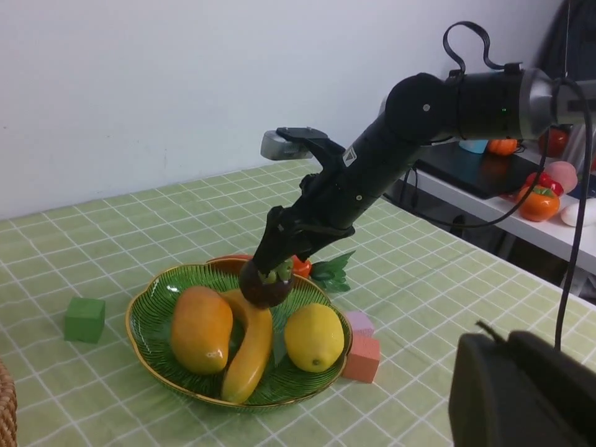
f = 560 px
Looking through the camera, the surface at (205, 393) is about 556 mm away.
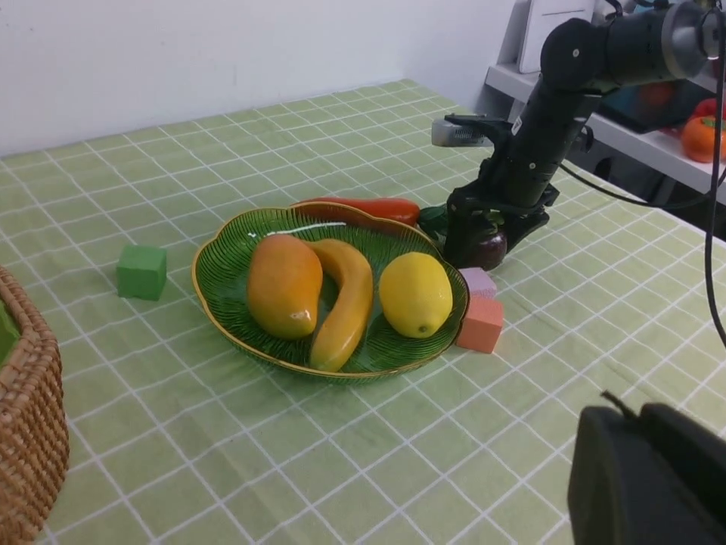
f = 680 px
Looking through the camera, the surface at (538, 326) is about 679 mm away.
